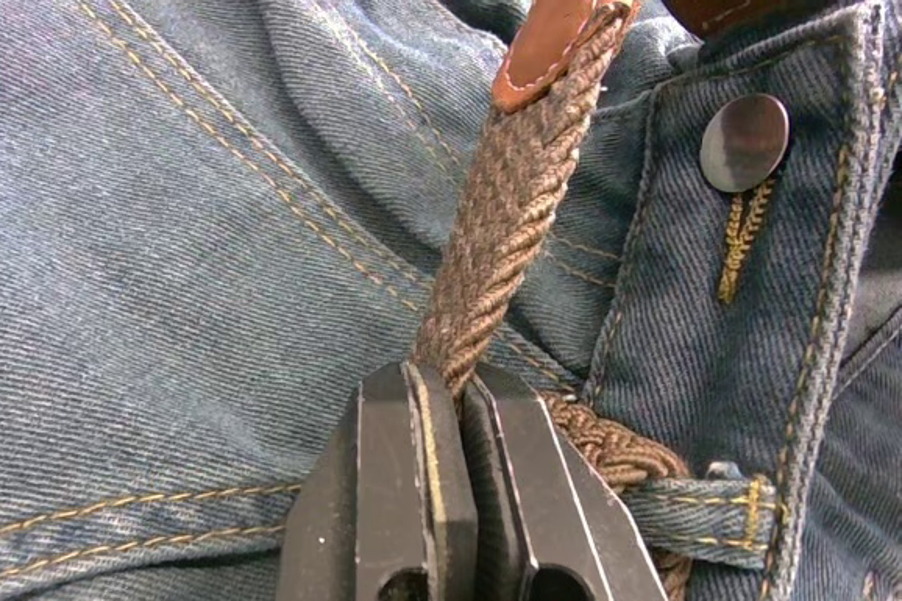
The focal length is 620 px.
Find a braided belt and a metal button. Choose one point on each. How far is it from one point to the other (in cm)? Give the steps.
Braided belt: at (506, 202), depth: about 8.8 cm
Metal button: at (746, 139), depth: about 10.9 cm
Gap in the image plane: about 5.0 cm
Depth gap = 10.9 - 8.8 = 2.1 cm
Total distance = sqrt(gap in the image plane^2 + depth gap^2) = sqrt(5.0^2 + 2.1^2) = 5.4 cm
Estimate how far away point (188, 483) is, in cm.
9.5
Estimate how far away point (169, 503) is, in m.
0.09
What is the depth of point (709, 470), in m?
0.10
